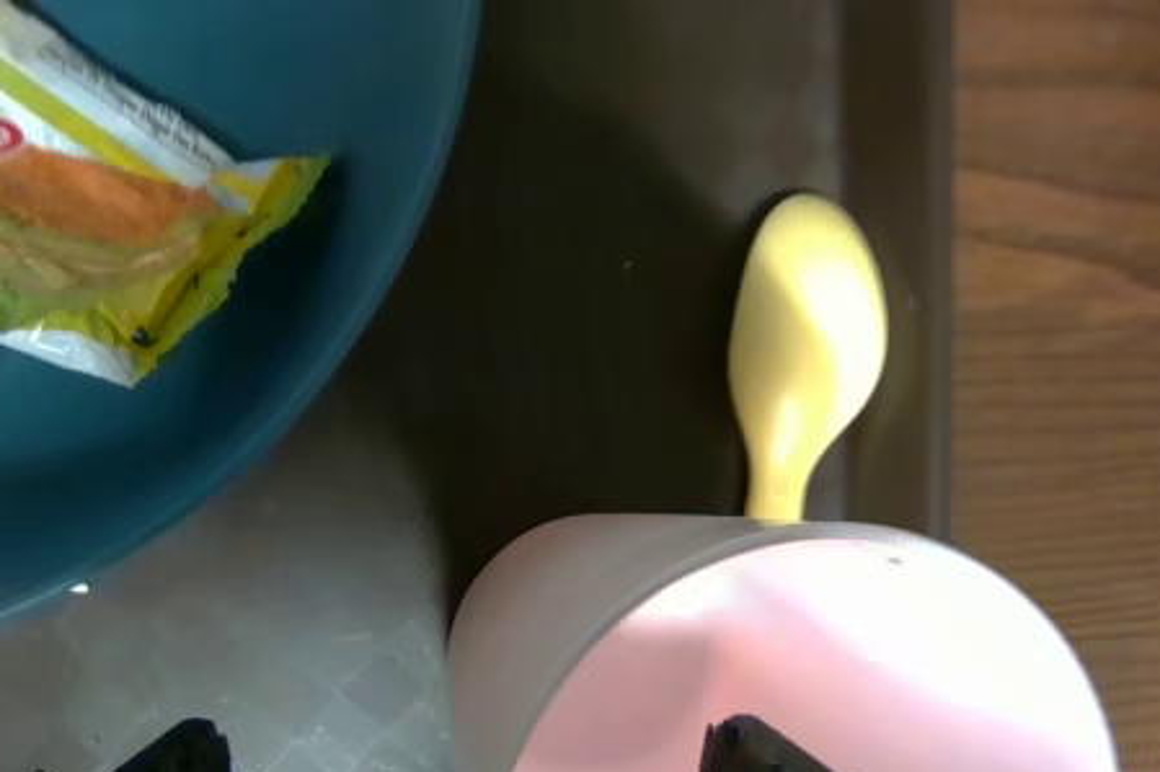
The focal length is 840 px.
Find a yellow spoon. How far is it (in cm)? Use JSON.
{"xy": [807, 331], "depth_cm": 16.8}
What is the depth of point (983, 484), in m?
0.19
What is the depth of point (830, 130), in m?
0.17
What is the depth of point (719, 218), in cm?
17.1
